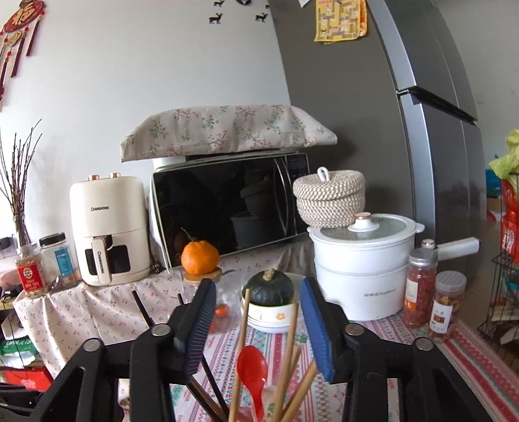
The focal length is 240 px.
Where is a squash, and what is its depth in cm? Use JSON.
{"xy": [271, 287], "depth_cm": 45.7}
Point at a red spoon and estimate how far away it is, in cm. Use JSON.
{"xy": [251, 365], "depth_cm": 16.9}
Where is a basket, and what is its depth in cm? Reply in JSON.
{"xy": [330, 198], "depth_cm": 46.5}
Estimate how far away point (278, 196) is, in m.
0.696
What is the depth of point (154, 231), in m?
0.614
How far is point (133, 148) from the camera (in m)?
0.445
